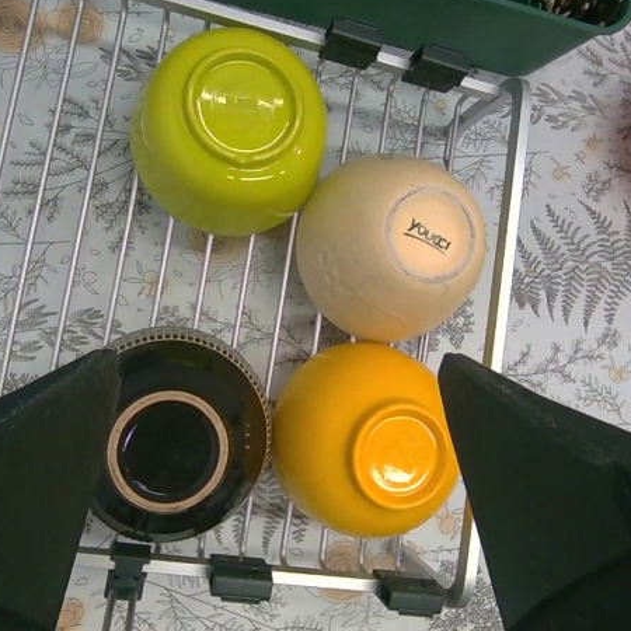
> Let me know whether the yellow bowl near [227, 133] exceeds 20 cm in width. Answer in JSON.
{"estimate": false}
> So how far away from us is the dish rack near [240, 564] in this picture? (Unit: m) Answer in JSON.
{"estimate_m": 0.273}
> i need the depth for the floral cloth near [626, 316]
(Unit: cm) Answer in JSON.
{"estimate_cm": 42.5}
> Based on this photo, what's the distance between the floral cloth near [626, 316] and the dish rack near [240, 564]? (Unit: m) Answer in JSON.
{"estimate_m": 0.347}
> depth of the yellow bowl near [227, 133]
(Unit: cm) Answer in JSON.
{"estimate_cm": 26.7}
